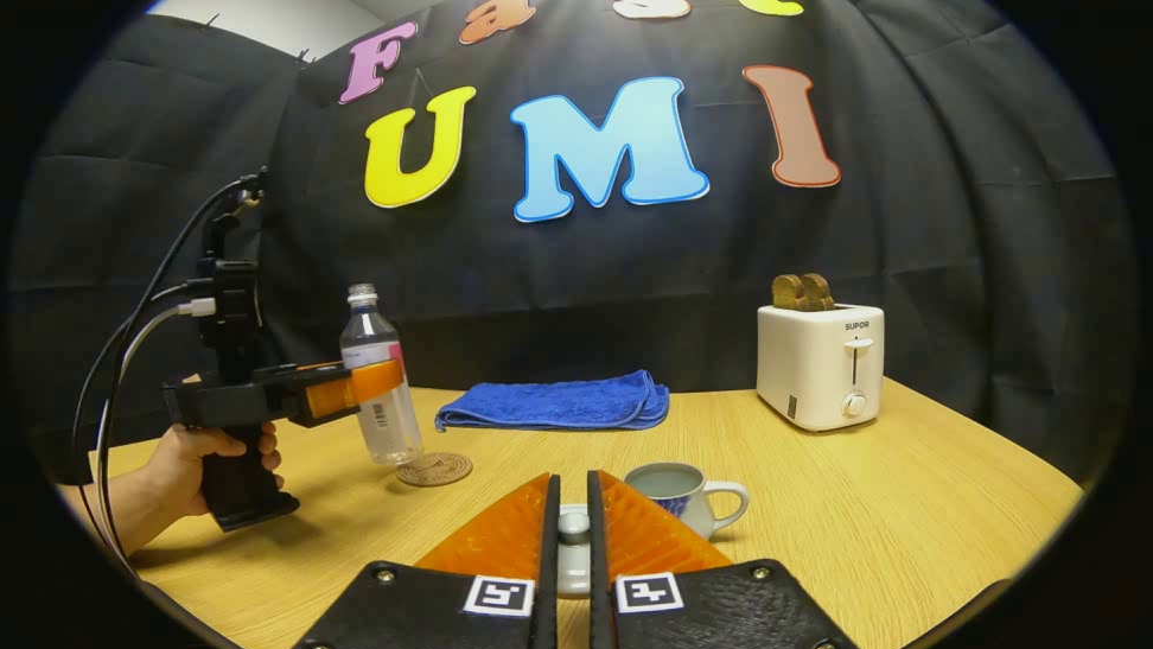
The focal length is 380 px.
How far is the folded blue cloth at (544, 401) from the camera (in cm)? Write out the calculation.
Actual span ≈ 34.8 cm
Edge pixels: (446, 404), (669, 399)
Apparent span = sqrt((669 - 446)^2 + (404 - 399)^2) = 223 px
Distance from the camera = focal length * actual span / apparent span = 380 * 34.8 / 223 = 59.3 cm
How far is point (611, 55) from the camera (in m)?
0.622
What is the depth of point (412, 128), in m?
0.708
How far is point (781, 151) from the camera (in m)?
0.559
